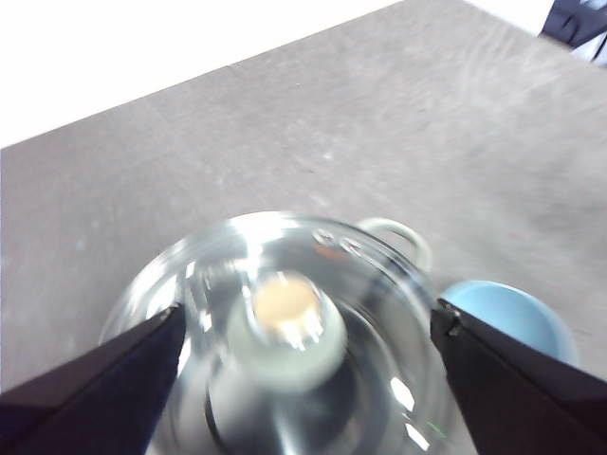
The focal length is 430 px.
Is the plate at x=518, y=317 still farther away than 500 millimetres along the line the tool tip is pointing?
no
Is the knob at x=285, y=327 still farther away than 240 millimetres along the line the tool tip is pointing?
no
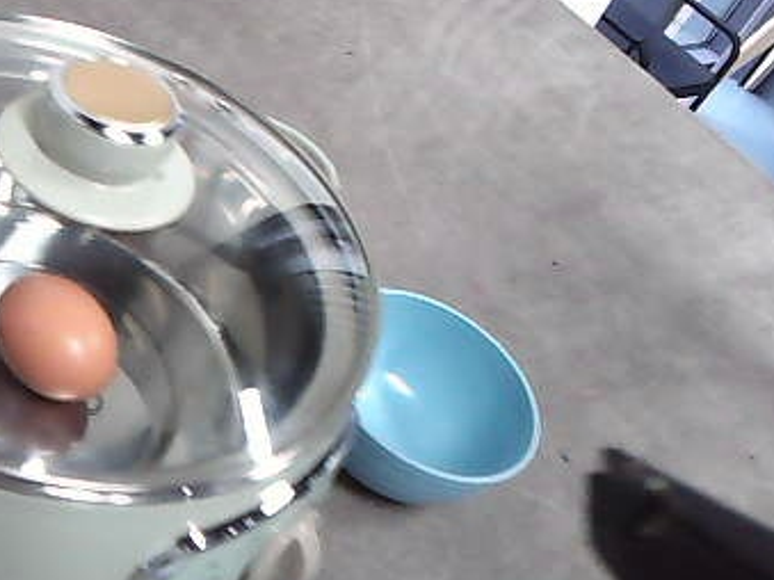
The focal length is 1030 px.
Is the brown egg at x=58, y=339 still farther away than 110 millimetres along the line the tool tip is pointing?
yes
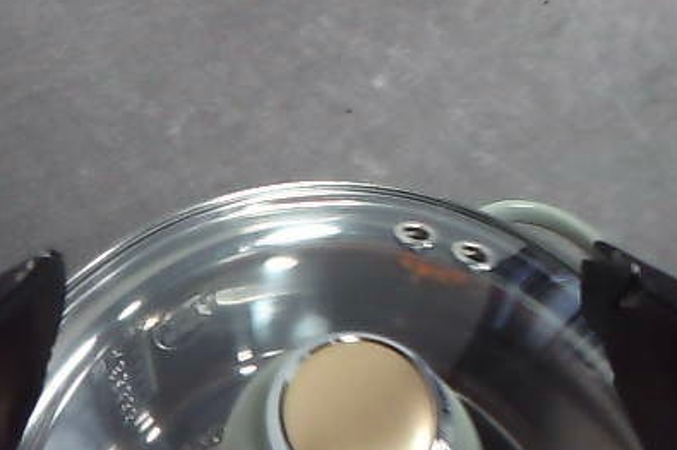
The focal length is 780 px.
Is the pale green knob still farther away than 59 millimetres along the line the tool tip is pointing?
no
